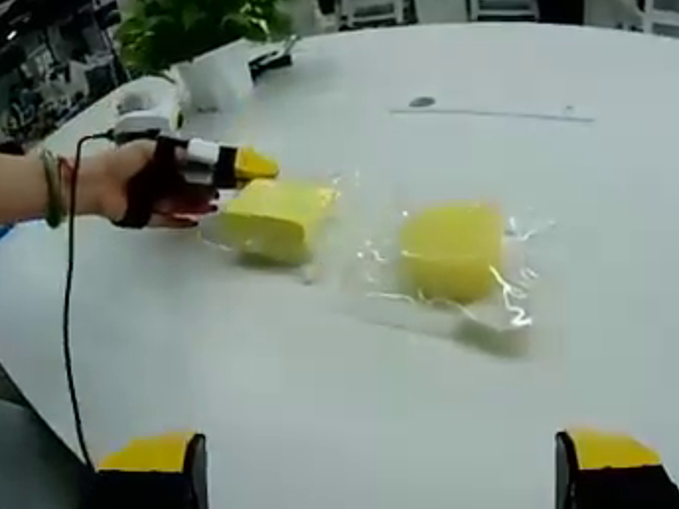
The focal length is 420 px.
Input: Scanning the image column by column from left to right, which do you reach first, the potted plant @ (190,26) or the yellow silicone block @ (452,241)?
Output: the potted plant
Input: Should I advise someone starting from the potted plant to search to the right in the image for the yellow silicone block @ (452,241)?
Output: yes
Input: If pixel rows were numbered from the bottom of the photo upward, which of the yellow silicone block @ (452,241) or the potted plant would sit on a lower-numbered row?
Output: the yellow silicone block
